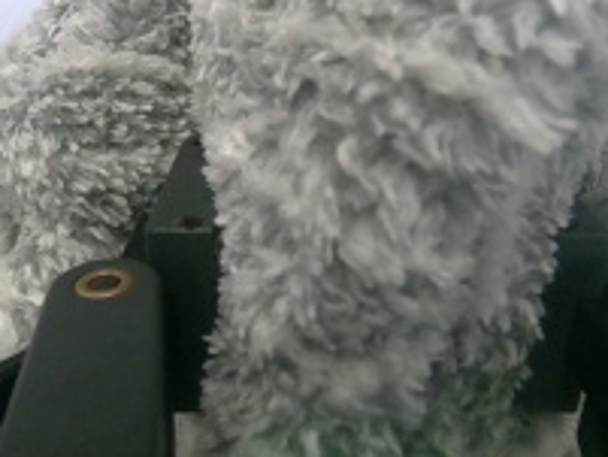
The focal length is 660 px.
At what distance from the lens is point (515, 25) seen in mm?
63

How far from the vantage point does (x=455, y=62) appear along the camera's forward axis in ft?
0.213

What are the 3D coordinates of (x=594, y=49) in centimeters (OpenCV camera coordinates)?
(2.9, -1.8, 6.4)

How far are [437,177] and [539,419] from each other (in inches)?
1.66

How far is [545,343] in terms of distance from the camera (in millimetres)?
85

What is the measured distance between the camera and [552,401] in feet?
0.288

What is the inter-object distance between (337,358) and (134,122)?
68mm

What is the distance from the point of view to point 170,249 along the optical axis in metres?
0.083

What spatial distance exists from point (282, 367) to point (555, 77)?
43mm

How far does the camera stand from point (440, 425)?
8.4cm

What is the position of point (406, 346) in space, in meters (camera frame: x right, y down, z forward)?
(0.011, 0.013, 0.073)

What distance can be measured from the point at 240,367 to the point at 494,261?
0.032m

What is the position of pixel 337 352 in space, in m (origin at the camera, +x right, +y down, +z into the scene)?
(0.004, 0.014, 0.074)

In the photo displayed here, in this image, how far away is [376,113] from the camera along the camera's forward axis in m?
0.068

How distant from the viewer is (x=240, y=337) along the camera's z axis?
0.079 m

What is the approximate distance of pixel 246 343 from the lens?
79 mm

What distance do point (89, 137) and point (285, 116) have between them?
60 mm
